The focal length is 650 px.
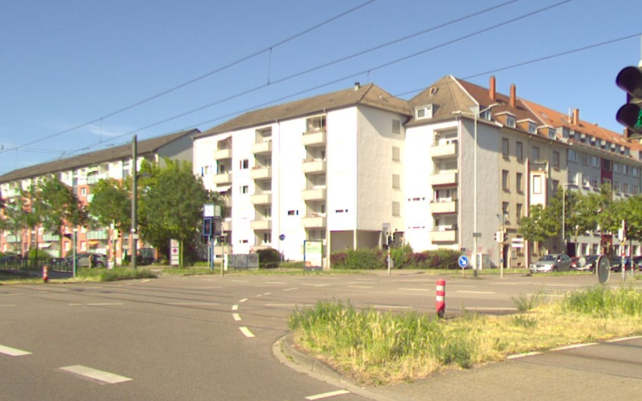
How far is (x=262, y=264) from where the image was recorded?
216ft

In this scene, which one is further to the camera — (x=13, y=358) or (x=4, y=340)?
(x=4, y=340)

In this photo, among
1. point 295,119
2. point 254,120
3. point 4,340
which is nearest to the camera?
point 4,340

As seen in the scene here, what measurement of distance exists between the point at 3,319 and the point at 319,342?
965 cm

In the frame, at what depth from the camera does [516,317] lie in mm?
13430

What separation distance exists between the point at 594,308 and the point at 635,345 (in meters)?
4.55

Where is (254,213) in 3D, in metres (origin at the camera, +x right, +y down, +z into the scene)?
(-6.92, 1.37, 71.10)

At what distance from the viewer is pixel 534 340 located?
380 inches

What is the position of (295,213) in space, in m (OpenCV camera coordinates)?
(-2.47, 1.27, 66.14)

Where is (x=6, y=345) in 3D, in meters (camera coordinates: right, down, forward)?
(-4.94, 2.24, 10.85)

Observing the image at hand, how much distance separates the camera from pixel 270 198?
68.8m

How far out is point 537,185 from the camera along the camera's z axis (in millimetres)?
68867

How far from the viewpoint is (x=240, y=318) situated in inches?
575

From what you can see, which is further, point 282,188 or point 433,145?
point 282,188

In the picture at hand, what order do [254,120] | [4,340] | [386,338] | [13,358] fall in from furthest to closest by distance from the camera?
[254,120] → [4,340] → [13,358] → [386,338]

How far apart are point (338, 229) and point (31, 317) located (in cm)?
4585

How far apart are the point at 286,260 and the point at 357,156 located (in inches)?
530

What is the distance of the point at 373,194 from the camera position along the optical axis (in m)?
61.6

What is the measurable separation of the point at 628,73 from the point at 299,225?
200ft

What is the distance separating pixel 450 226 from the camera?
61623mm

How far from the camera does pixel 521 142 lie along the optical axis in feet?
222

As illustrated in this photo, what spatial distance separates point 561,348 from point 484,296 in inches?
511

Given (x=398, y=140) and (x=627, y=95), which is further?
(x=398, y=140)
